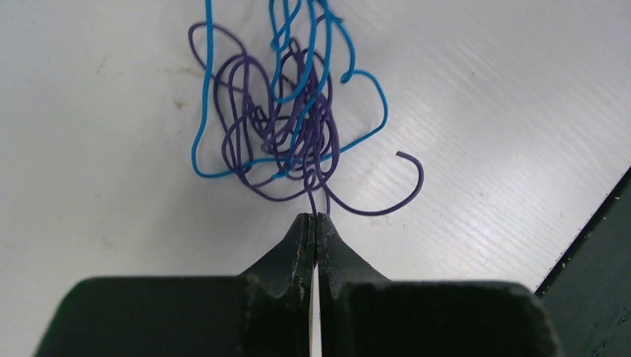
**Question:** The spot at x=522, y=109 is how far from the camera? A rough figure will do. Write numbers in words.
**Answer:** Seven inches

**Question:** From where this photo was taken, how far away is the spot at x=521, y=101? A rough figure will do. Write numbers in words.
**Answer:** Seven inches

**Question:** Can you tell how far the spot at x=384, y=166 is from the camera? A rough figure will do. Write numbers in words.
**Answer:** Seven inches

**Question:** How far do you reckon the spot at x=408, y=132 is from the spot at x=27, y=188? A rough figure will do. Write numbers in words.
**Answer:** Seven inches

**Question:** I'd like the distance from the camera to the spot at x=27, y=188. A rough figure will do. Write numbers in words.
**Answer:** Six inches

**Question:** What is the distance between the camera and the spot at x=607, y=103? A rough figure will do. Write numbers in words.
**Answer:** Seven inches

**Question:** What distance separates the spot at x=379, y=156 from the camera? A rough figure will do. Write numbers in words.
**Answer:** Seven inches

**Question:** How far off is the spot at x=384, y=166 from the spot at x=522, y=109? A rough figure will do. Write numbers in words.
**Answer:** Three inches

